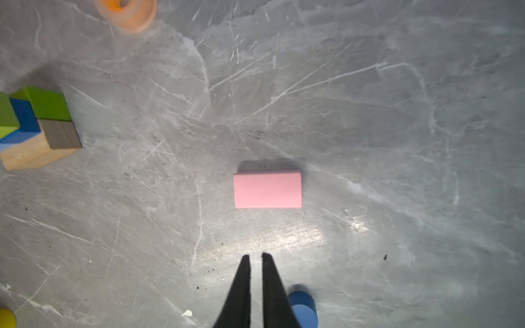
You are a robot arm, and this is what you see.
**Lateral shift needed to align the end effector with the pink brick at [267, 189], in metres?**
0.011 m right

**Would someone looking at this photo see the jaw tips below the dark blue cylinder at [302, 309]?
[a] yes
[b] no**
b

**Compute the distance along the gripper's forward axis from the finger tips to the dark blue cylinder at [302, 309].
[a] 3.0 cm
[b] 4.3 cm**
a

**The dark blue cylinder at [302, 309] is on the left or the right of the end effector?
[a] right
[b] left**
a

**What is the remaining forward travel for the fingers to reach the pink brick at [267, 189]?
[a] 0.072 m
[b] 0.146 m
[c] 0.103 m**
a

